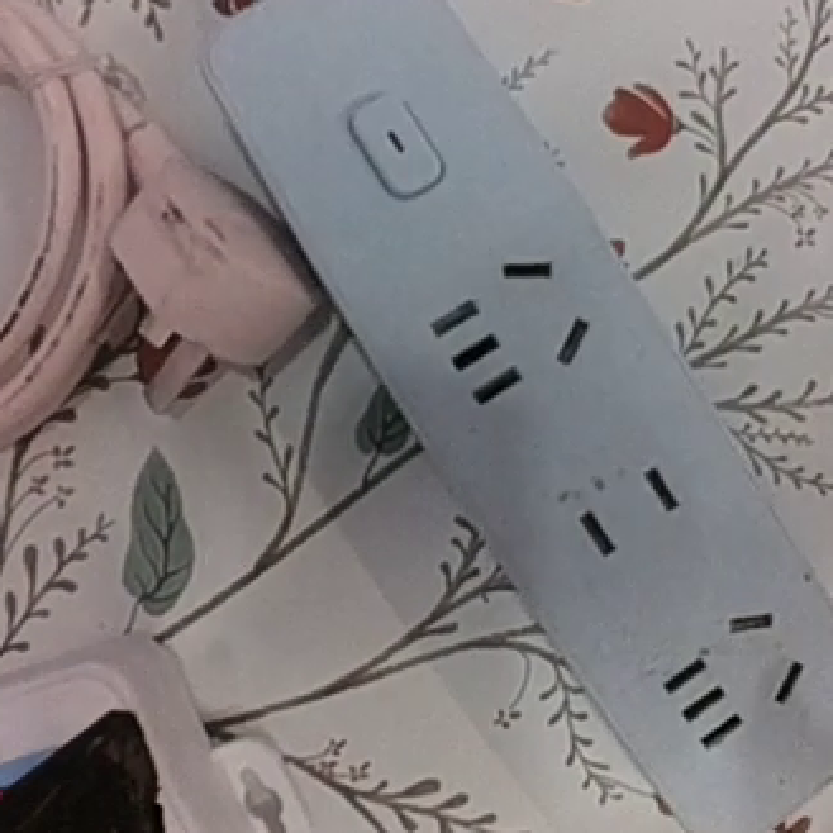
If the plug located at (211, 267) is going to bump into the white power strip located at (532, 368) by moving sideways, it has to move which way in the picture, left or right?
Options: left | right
right

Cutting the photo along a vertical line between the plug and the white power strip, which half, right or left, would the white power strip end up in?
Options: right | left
right

